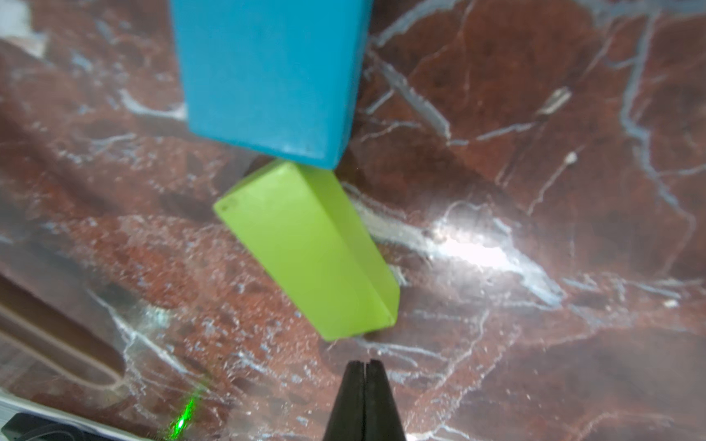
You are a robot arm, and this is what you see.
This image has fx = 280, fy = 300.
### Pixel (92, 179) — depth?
Approximately 0.084 m

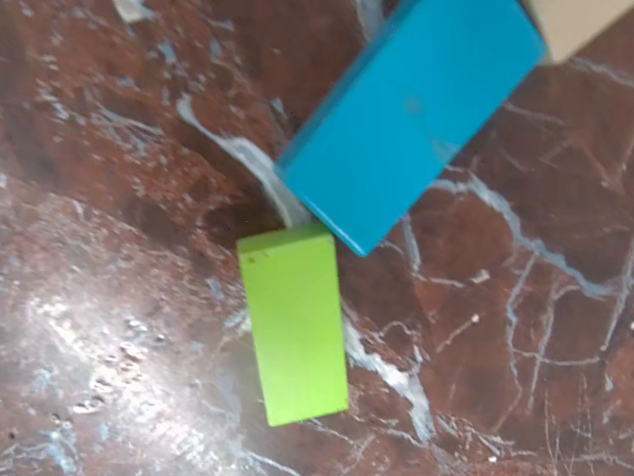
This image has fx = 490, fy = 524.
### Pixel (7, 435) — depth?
Approximately 0.128 m

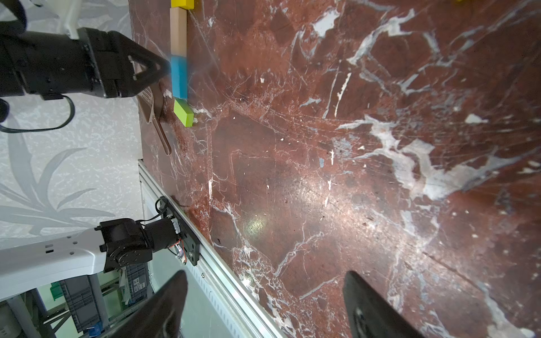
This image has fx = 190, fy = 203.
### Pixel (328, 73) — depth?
Approximately 0.161 m

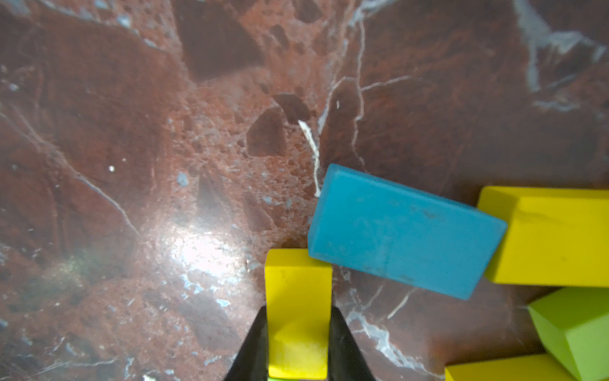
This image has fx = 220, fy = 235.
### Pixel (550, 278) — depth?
Approximately 0.078 m

